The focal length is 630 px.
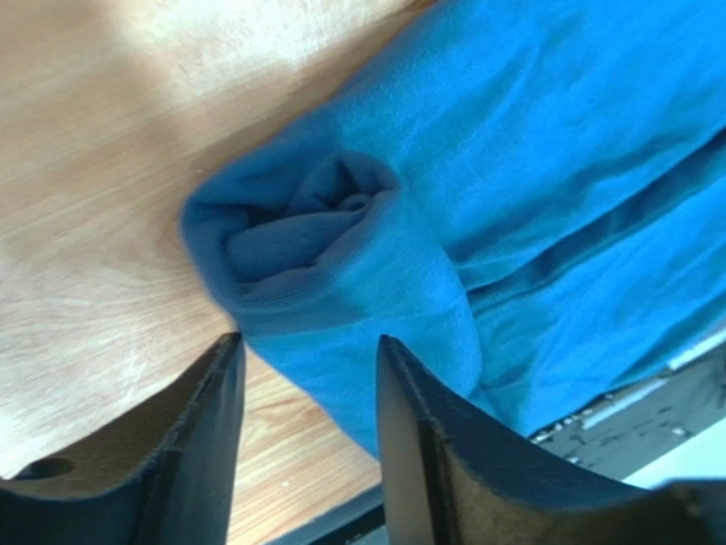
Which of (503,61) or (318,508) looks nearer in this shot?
(503,61)

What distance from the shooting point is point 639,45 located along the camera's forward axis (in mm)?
171

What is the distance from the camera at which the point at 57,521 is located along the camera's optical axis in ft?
0.138

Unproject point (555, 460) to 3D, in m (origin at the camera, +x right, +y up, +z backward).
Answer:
(0.024, -0.024, -0.081)

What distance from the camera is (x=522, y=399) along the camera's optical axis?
0.818 feet

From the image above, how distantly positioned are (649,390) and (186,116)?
12.00 inches

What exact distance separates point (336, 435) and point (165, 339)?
0.093 m

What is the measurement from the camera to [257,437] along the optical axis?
0.212 meters

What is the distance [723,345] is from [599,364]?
0.431 feet

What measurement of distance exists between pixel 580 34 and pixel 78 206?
0.126 m

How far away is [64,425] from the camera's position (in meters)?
0.166

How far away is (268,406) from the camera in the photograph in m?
0.204

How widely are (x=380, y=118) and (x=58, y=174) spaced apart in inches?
2.80

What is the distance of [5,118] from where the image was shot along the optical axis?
0.111 meters

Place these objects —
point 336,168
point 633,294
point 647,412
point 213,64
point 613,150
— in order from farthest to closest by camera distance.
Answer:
1. point 647,412
2. point 633,294
3. point 613,150
4. point 336,168
5. point 213,64

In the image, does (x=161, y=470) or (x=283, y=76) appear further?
(x=283, y=76)

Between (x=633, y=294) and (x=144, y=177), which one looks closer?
(x=144, y=177)

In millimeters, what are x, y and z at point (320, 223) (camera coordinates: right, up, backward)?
(-10, 11, -146)

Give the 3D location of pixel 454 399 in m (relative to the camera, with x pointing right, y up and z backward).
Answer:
(0.015, -0.021, -0.105)

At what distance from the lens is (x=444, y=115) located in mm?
154

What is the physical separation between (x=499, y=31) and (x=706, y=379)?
303 mm

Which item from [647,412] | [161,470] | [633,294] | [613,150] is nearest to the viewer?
[161,470]

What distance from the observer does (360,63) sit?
0.142 m
